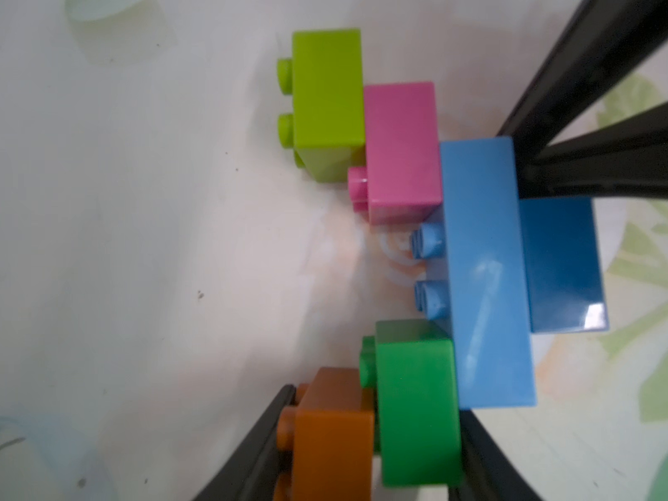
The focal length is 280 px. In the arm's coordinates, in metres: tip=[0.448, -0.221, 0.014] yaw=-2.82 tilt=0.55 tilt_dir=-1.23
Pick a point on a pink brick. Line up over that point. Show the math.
Pink brick: at (402, 193)
Going straight down, the gripper lands at: (370, 401)
Gap right in the image ~ 0.010 m
Gap up in the image ~ 0.062 m
Image right, in the arm's axes = (cos(yaw), sin(yaw)) = (cos(-2.82), sin(-2.82)) = (-0.949, -0.316)
Image up, in the arm's axes = (-sin(yaw), cos(yaw)) = (0.316, -0.949)
Move = gap right * image right + gap up * image up = 0.010 * (-0.949, -0.316) + 0.062 * (0.316, -0.949) = (0.010, -0.062) m
Target = tip + move = (0.448, -0.221) + (0.010, -0.062) = (0.458, -0.283) m
Length of the move = sqrt(0.010**2 + (-0.062)**2) = 0.063 m
Already lined up (within 0.02 m)? 0.063 >= 0.02, so no
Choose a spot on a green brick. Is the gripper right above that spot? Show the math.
Green brick: at (416, 374)
Going straight down, the gripper lands at: (370, 401)
Gap right in the image ~ 0.013 m
Gap up in the image ~ 0.016 m
Image right, in the arm's axes = (cos(yaw), sin(yaw)) = (cos(-2.82), sin(-2.82)) = (-0.949, -0.316)
Image up, in the arm's axes = (-sin(yaw), cos(yaw)) = (0.316, -0.949)
Move = gap right * image right + gap up * image up = 0.013 * (-0.949, -0.316) + 0.016 * (0.316, -0.949) = (-0.007, -0.019) m
Target = tip + move = (0.448, -0.221) + (-0.007, -0.019) = (0.441, -0.240) m
Length of the move = sqrt((-0.007)**2 + (-0.019)**2) = 0.02025 m
Lined up (within 0.02 m)? 0.02025 >= 0.02, so no
